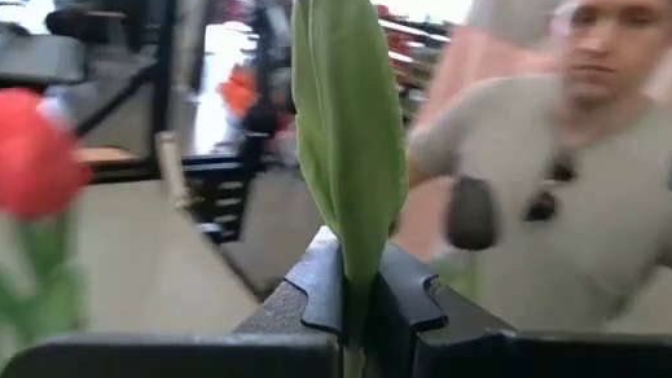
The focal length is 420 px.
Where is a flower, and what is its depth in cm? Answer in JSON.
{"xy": [25, 175], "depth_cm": 14.5}
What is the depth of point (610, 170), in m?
0.645
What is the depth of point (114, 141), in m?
0.899
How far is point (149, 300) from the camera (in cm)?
53.6
